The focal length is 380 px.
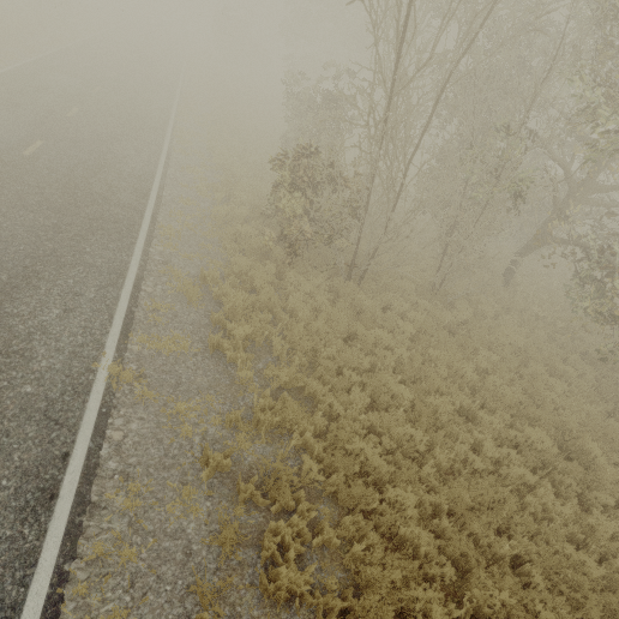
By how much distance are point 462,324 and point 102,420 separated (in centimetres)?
1016

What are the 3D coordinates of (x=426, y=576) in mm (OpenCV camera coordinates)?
(1743, 3985, 5383)

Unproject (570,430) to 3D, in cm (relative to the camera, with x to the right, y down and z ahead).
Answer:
(652, 304, 926)

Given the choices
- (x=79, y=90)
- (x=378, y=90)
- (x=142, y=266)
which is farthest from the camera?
(x=378, y=90)

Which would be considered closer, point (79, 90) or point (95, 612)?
point (95, 612)

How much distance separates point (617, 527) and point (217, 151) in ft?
58.8

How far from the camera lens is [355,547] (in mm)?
5227

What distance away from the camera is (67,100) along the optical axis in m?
17.6

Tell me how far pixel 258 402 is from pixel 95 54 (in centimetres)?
3079

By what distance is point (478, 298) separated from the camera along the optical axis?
13.6 metres

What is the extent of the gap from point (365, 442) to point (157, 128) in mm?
17752

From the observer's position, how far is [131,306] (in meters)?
8.19

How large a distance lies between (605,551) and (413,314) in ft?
21.9

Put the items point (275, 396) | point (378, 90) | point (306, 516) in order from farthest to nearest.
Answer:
point (378, 90) → point (275, 396) → point (306, 516)

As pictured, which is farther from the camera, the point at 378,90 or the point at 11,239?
the point at 378,90

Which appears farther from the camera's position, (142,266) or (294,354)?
(142,266)

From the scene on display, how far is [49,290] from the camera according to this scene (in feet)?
25.2

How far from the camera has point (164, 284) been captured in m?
9.33

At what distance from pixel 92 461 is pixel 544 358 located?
1205cm

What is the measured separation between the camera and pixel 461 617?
5110 millimetres

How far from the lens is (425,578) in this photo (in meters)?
5.44

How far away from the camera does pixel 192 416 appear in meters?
6.48
